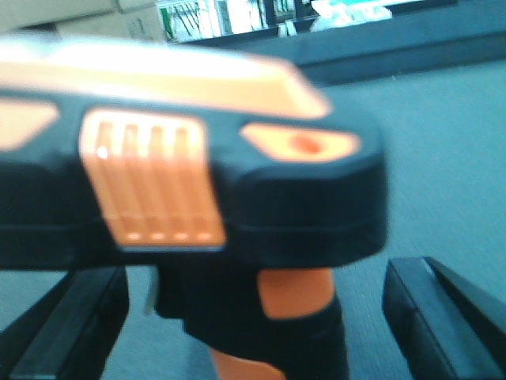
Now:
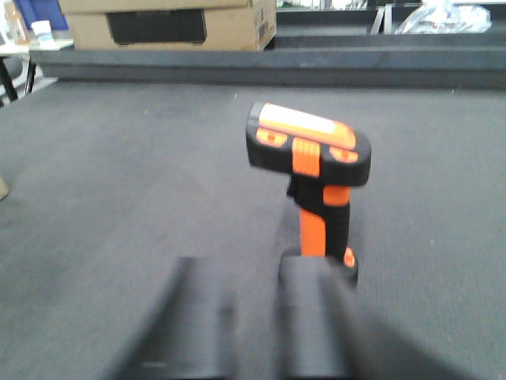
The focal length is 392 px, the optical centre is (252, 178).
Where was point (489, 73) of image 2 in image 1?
[433, 48]
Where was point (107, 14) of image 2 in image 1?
out of view
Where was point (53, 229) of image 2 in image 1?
out of view
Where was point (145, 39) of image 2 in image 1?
out of view
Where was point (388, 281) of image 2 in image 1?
out of view
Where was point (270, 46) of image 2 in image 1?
hidden
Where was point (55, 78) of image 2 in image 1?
out of view
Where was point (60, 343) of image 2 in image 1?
out of view
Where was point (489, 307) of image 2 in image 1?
out of view
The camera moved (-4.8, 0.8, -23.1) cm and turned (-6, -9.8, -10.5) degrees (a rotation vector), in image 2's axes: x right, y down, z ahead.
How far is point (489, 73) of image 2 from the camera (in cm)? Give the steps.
Same point in image 1: (433, 48)
Lens distortion: small
Without the rotation = (433, 48) rotated by (6, 9.8, 10.5) degrees = (561, 31)
Disparity in x = 561 - 489 = 72 px
Pixels from centre = 561 - 252 = 309 px
Depth = (focal length · move right - pixels from centre · move ahead) / disparity = (392 · (-4.8) - 309 · (-23.1)) / 72 = (-1881.6 - (-7137.9)) / 72 = 5256.3 / 72 = 73.0 cm
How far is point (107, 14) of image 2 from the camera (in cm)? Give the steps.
Same point in image 1: out of view, so can't triangulate
Depth by eye ≈ 92.3 cm
